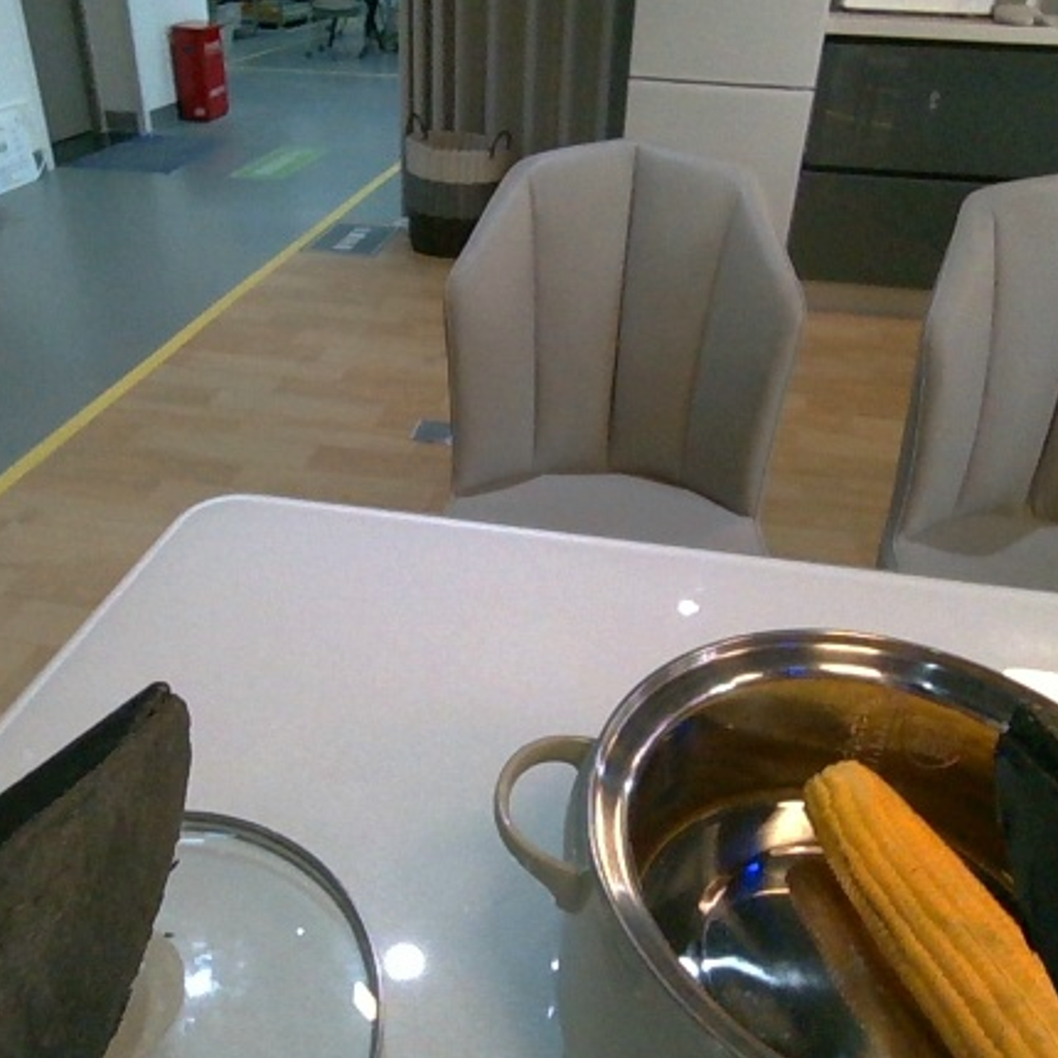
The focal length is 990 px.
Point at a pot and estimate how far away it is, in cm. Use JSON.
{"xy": [643, 943], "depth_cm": 31.8}
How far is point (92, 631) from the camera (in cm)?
69.5
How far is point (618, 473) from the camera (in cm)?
150.8
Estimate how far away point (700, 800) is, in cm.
44.5
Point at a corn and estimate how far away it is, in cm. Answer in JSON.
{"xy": [955, 948], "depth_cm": 36.9}
